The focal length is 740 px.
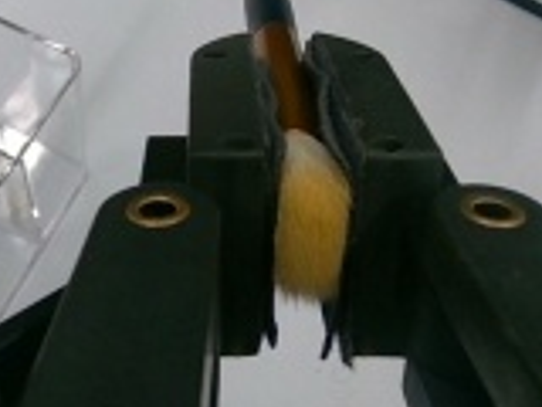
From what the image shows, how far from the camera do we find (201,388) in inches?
2.28

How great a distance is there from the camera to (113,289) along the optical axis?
68mm

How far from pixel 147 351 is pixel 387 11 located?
1.195 feet

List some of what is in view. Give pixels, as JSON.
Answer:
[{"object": "makeup brush", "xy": [286, 93]}]

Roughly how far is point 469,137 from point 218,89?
294mm

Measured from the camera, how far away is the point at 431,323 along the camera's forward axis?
8.5 cm

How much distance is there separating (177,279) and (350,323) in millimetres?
31

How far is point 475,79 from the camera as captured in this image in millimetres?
389

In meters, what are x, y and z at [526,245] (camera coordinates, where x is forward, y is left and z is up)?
(0.076, -0.025, -0.004)

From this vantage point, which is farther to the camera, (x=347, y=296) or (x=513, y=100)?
(x=513, y=100)

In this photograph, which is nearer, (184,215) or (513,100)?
(184,215)

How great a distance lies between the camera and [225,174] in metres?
0.09

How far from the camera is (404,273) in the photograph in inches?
3.58

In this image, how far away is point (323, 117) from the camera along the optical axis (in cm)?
10.8

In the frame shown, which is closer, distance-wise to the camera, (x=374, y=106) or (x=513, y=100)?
(x=374, y=106)

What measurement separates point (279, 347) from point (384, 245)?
23.2 centimetres

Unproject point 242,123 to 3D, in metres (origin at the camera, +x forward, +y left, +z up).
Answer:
(0.091, 0.004, 0.010)

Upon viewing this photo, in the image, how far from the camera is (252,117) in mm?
92
